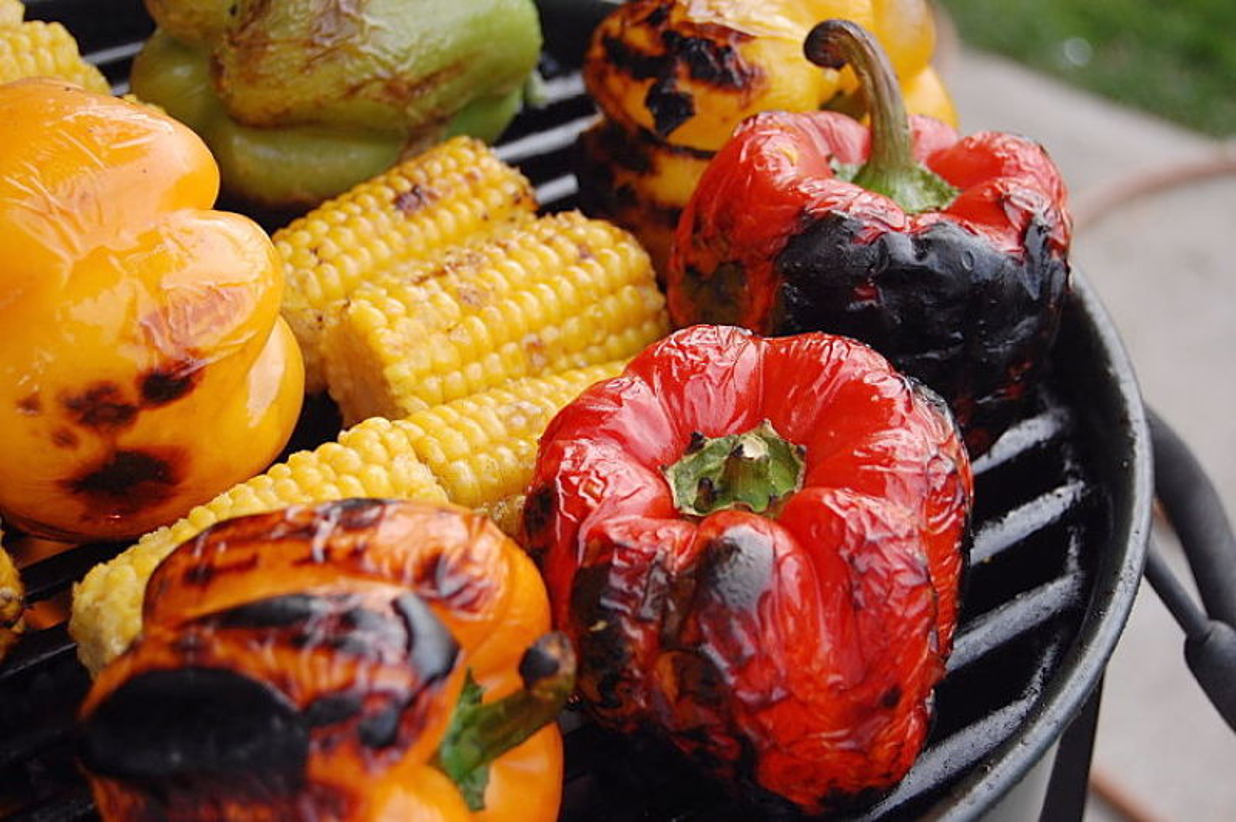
For this image, determine the depth of the pepper stem cap at [884, 116]. Answer in mm. Answer: 443 millimeters.
Does the pepper stem cap at [884, 116] fit in 9 millimeters of space side to side? Return a boolean. Answer: False
Quick check: how far is the pepper stem cap at [884, 116] from the charred red bell pepper at [756, 553]? Answer in mm. Answer: 129 millimeters.
Work out how long the pepper stem cap at [884, 116] is. Answer in mm. Answer: 48 millimeters.
From this photo, how wide is the charred red bell pepper at [756, 553]? Answer in mm. Answer: 81 millimeters.
